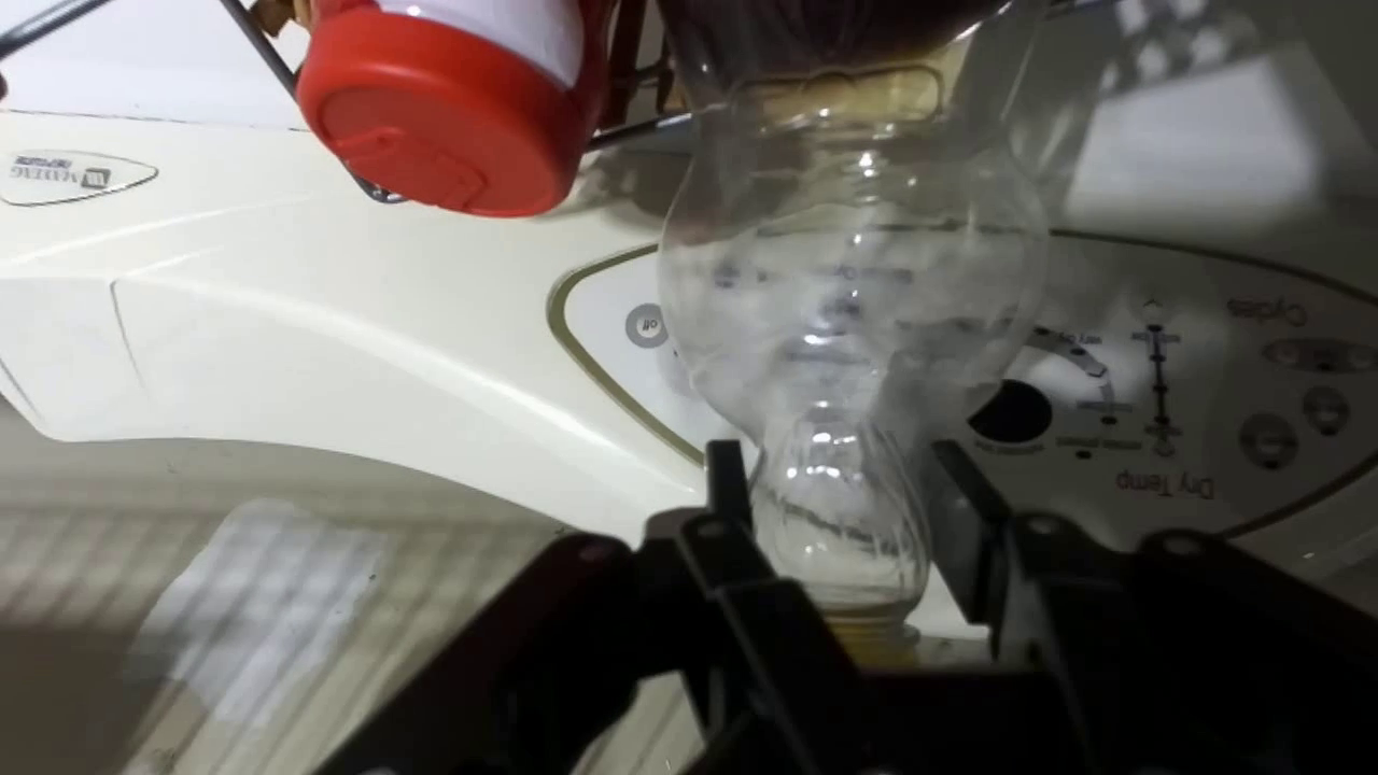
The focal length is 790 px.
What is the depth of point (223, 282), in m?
0.314
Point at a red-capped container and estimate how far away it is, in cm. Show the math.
Position in the image: (452, 87)
Endpoints: (301, 108), (602, 108)
Apparent size = 602 - 301 = 301 px
Actual size ≈ 6.7 cm
Depth = focal length × actual size / apparent size = 790 × 6.7 / 301 = 17.6 cm
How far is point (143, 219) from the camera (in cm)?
31.9
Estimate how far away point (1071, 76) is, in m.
0.305
